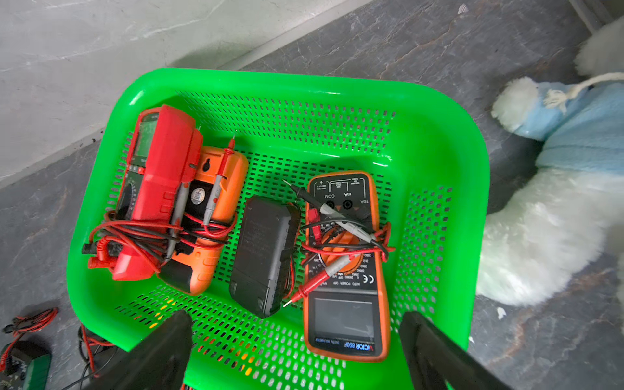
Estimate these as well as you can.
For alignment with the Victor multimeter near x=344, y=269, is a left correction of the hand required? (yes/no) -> no
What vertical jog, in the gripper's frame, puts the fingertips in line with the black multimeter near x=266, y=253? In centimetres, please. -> For the arm to point straight at the black multimeter near x=266, y=253, its up/down shift in the gripper's own frame is 6.9 cm down.
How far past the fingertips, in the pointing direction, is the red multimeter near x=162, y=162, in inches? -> 5.8 in ahead.
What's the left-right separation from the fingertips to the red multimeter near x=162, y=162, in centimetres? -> Just about 14.1 cm to the left.
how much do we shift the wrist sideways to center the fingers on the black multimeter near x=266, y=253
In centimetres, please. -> Estimate: 3.8 cm to the left.
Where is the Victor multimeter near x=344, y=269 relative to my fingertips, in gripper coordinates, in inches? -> Go 1.6 in to the right, 2.7 in down and 3.9 in forward.
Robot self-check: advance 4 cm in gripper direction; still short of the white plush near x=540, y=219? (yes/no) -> yes
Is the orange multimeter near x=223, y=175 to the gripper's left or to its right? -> It's left for the orange multimeter near x=223, y=175.
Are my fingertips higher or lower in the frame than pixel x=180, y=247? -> In the frame, the fingertips appear lower than pixel x=180, y=247.
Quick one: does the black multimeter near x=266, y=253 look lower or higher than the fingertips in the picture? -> The black multimeter near x=266, y=253 is higher in the picture.
